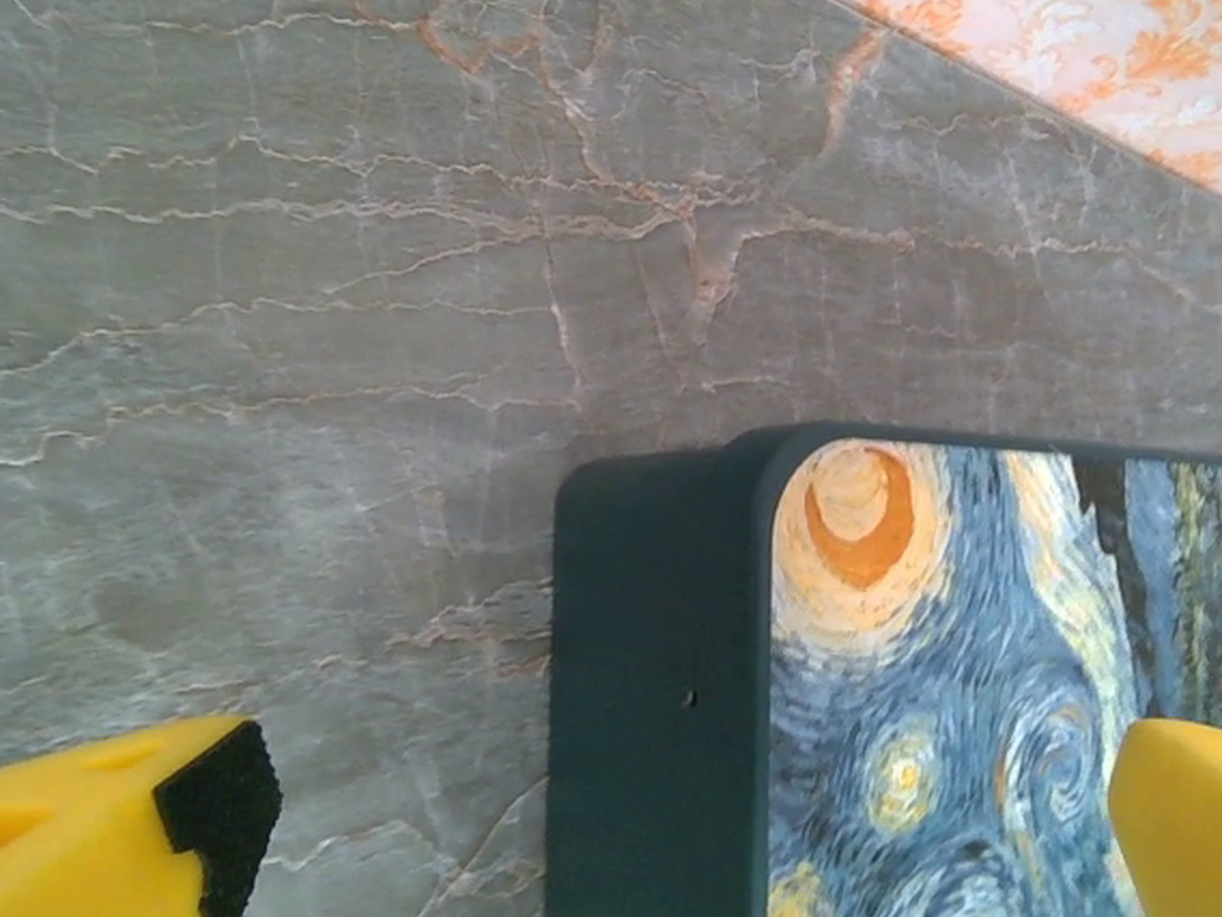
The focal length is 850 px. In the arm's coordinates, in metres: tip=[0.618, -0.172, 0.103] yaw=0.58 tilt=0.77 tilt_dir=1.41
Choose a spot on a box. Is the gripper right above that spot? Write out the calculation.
Box: at (906, 700)
Where the gripper would land: (459, 657)
Offset right in the picture ≈ 0.040 m
Offset up in the picture ≈ 0.000 m
Picture right, in the arm's axes = (cos(yaw), sin(yaw)) = (cos(0.58), sin(0.58)) = (0.836, 0.548)
Picture up, in the arm's axes = (-sin(yaw), cos(yaw)) = (-0.548, 0.836)
Move = offset right · picture right + offset up · picture up = 0.040 · (0.836, 0.548) + 0.000 · (-0.548, 0.836) = (0.033, 0.022) m
New position = tip + move = (0.618, -0.172) + (0.033, 0.022) = (0.651, -0.150) m
Length of the move = √(0.033² + 0.022²) = 0.040 m
Lined up (within 0.02 m)? 0.040 ≥ 0.02, so no
